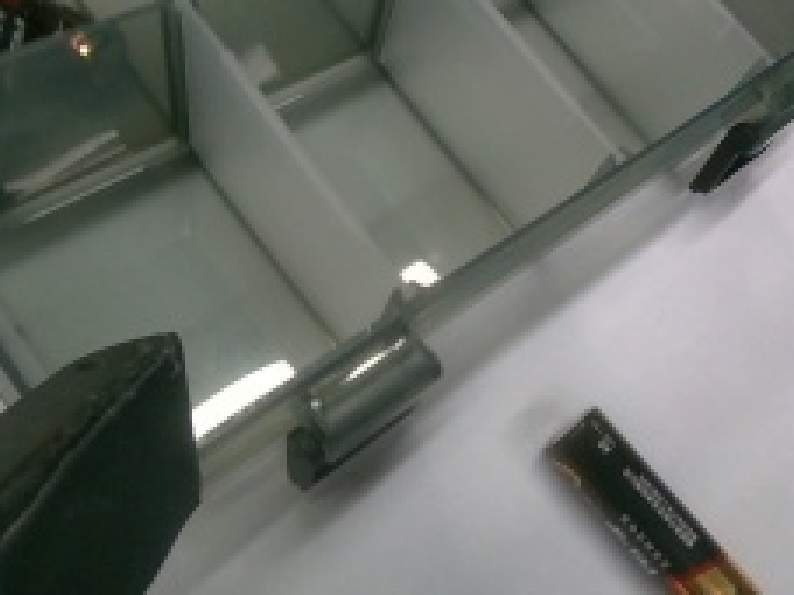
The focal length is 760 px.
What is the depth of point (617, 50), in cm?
18.5
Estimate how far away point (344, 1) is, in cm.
15.3
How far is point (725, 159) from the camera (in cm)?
17.7
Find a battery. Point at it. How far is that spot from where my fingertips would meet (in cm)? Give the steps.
Where the fingertips would meet: at (544, 362), depth ≈ 11.4 cm
Battery: at (652, 523), depth ≈ 14.4 cm
Forward = object depth − fingertip depth = 14.4 − 11.4 = 3.0 cm
Right of the fingertips ≈ 2.3 cm
Down from the fingertips ≈ 3.3 cm
Total distance = √(forward² + right² + down²) = √(3.0² + 2.3² + 3.3²) = 5.0 cm
